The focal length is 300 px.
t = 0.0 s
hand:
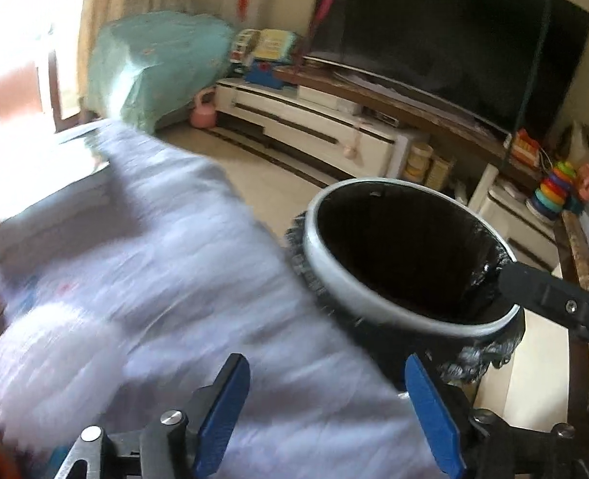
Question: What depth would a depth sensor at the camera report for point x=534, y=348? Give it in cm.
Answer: 56.9 cm

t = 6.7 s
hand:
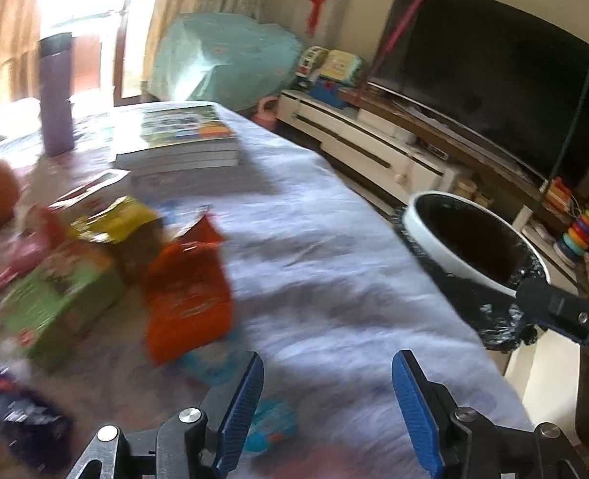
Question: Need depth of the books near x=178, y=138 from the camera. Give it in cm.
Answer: 34.0 cm

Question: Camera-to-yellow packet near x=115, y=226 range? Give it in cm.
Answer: 17.9 cm

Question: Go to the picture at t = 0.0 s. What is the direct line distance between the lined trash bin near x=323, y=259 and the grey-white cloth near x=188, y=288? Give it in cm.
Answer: 9.3 cm

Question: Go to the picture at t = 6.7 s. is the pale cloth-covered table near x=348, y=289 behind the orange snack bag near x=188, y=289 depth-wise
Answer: yes

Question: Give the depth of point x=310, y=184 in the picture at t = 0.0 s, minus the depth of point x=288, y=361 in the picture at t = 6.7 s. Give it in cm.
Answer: 109.2 cm

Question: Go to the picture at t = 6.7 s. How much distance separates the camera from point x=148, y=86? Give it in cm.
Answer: 188.2 cm

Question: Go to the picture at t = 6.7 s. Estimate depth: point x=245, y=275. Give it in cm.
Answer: 22.8 cm

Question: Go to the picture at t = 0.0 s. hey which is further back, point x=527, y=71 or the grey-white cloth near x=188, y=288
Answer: point x=527, y=71

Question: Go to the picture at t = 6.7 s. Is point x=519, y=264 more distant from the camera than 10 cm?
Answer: yes

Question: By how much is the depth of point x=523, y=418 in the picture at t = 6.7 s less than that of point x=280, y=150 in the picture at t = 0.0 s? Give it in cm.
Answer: 128.0 cm

